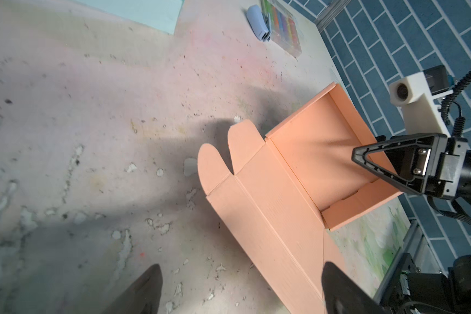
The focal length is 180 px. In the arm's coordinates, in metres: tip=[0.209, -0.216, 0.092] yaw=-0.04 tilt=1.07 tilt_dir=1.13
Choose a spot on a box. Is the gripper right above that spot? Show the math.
Box: pixel (295, 189)
Spot straight below the gripper: (179, 270)
Error right in the picture ≈ 0.147 m
Error up in the picture ≈ 0.092 m
Picture right, in the arm's axes = (cos(yaw), sin(yaw)) = (cos(-0.04), sin(-0.04)) = (0.999, -0.040)
Picture up, in the arm's axes = (-sin(yaw), cos(yaw)) = (0.040, 0.999)
Move = error right × picture right + error up × picture up = 0.147 × (0.999, -0.040) + 0.092 × (0.040, 0.999) = (0.151, 0.086) m
New position = tip + move = (0.209, -0.216) + (0.151, 0.086) = (0.360, -0.130) m
Length of the move = √(0.151² + 0.086²) = 0.174 m
Lined up (within 0.02 m)? 0.174 ≥ 0.02, so no
